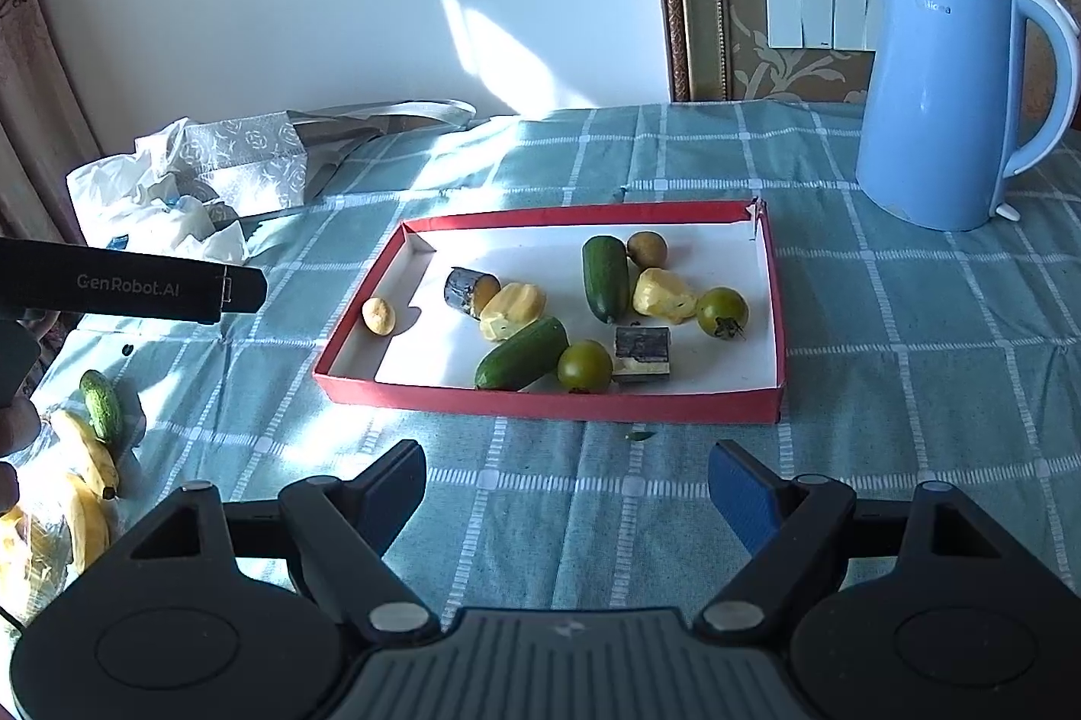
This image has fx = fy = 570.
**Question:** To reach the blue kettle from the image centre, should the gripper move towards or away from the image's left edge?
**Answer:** away from

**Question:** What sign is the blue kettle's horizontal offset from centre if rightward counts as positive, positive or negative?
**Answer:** positive

